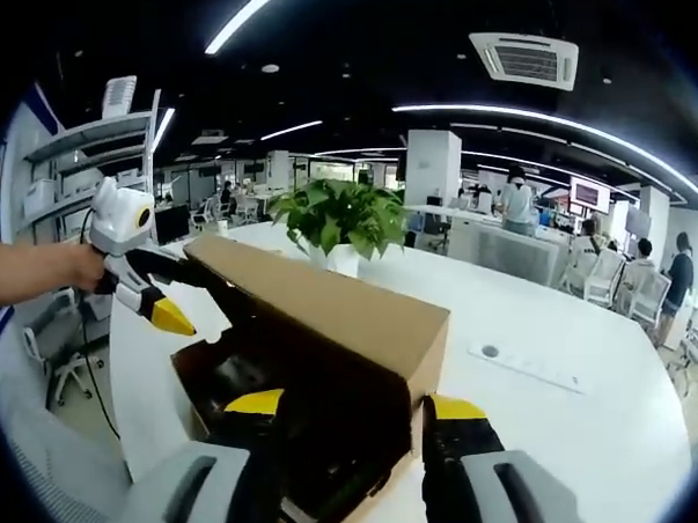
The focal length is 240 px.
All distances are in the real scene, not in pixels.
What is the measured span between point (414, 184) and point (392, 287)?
17.552ft

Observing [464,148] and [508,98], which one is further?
[464,148]

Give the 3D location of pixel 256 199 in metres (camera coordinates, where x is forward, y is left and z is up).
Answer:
(5.927, 2.406, 1.642)

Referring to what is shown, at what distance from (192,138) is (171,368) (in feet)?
20.622

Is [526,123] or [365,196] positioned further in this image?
[526,123]

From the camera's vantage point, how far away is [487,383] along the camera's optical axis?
32.7cm

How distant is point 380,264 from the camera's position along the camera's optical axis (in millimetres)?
900

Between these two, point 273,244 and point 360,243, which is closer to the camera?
point 360,243

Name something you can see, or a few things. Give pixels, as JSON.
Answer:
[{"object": "lid", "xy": [321, 295]}]

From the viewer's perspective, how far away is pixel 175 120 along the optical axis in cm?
331.0

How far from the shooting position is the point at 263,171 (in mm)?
6327

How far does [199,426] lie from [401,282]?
0.644m

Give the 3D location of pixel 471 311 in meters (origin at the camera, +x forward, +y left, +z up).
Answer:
(0.566, -0.317, -0.126)

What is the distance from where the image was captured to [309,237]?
0.648 m

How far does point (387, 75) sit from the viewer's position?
2835 millimetres

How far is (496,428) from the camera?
0.237 m

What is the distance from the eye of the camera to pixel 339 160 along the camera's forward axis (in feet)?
19.601

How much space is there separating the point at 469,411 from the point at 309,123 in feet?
19.706
